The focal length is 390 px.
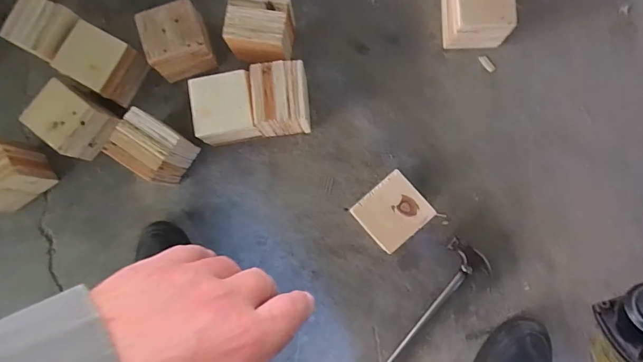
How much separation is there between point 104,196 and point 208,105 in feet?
0.929

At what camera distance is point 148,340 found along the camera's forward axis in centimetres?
16.7

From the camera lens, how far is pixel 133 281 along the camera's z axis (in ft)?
0.645

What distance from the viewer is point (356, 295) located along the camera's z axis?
2.071 ft

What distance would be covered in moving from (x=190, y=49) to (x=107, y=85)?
155 mm

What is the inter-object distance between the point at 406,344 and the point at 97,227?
1.902ft

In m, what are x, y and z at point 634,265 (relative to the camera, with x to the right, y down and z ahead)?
(0.497, 0.134, 0.611)

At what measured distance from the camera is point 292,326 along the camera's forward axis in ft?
0.715

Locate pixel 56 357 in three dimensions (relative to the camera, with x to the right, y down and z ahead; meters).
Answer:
(-0.102, 0.068, 0.148)

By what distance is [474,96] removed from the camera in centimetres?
66.2

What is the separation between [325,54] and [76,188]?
521 mm

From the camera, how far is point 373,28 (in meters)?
0.694

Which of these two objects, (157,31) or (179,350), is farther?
(157,31)

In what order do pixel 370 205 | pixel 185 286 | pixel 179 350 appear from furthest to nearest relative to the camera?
pixel 370 205
pixel 185 286
pixel 179 350

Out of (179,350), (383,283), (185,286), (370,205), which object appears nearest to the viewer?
(179,350)

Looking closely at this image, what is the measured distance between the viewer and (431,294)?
0.626 meters

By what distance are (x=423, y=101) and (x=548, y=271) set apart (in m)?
0.348

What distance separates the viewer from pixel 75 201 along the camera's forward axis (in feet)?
2.329

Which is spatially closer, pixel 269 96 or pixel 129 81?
pixel 269 96

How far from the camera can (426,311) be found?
62.4cm

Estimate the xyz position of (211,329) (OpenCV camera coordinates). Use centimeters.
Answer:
(-5.1, 6.9, 18.0)

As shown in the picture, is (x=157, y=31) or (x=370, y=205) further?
(x=157, y=31)

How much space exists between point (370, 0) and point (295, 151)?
0.303 m
